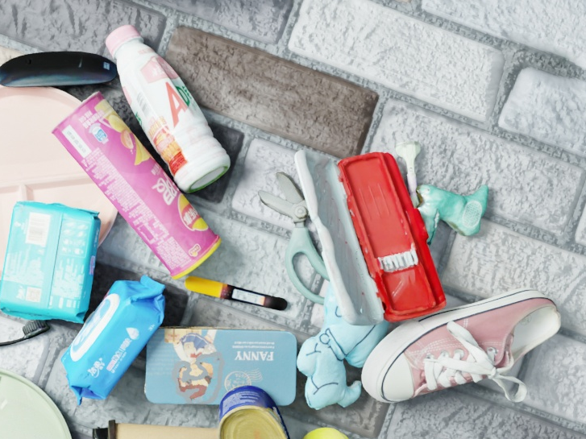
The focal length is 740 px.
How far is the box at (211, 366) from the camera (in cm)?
84.3
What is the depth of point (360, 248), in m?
0.783
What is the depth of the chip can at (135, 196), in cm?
81.4
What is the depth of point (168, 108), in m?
0.809
